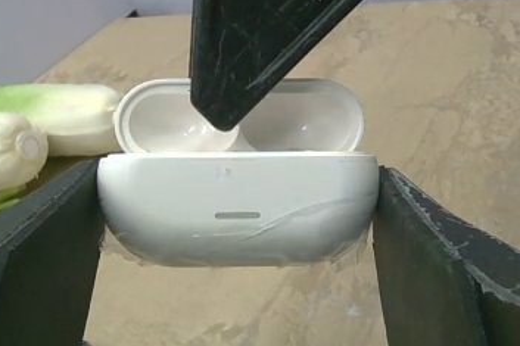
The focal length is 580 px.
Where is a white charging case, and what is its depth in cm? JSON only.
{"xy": [279, 190], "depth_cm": 12.7}
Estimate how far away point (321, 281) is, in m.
0.384
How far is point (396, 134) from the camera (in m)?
0.497
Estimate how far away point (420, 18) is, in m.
0.670
